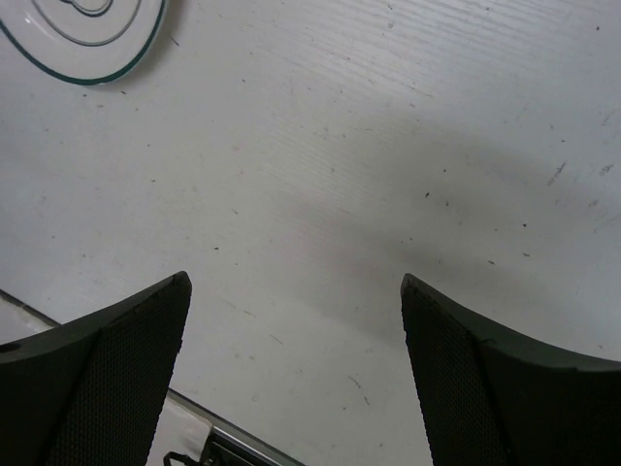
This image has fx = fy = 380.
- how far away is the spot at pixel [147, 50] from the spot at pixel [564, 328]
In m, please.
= 0.354
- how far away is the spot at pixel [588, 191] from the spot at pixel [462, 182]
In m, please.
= 0.072
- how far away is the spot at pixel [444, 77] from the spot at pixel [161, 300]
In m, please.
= 0.203
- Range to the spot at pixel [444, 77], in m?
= 0.226
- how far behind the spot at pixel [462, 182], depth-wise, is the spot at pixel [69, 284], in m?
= 0.177
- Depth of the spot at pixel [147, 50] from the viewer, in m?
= 0.270
